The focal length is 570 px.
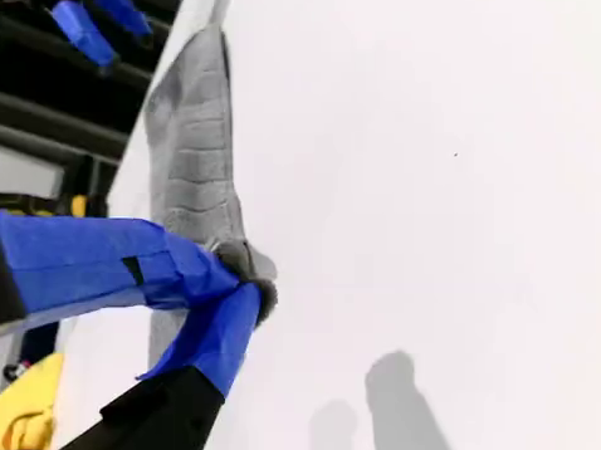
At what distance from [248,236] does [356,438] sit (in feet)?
0.49

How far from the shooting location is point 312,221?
0.804ft

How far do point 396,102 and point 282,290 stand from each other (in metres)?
0.10

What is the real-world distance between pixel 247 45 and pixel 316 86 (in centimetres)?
15.9

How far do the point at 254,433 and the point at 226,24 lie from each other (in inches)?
14.35

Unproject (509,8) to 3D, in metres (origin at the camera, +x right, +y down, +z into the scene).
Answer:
(0.063, -0.065, 0.173)

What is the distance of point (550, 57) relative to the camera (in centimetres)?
15.3

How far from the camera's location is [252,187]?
12.71 inches

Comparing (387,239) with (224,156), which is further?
(224,156)

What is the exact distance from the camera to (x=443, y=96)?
0.19 meters

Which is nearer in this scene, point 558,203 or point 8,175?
point 558,203

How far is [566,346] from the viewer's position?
0.12m

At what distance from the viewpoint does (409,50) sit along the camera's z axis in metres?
0.22

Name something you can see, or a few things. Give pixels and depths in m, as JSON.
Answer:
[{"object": "towel", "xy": [195, 145], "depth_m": 0.427}]

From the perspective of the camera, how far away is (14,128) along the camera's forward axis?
3185mm

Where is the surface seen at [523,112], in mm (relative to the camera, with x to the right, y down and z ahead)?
(61, -31, 156)

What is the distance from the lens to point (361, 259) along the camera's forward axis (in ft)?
0.67

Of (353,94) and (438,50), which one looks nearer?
(438,50)
